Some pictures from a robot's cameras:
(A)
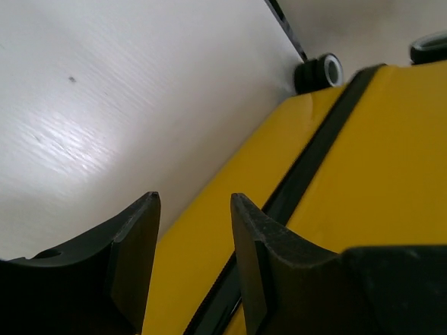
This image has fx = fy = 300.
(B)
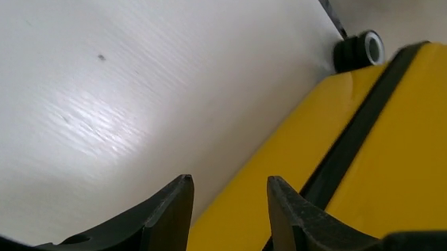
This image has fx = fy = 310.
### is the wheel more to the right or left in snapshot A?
right

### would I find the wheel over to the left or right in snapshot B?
right

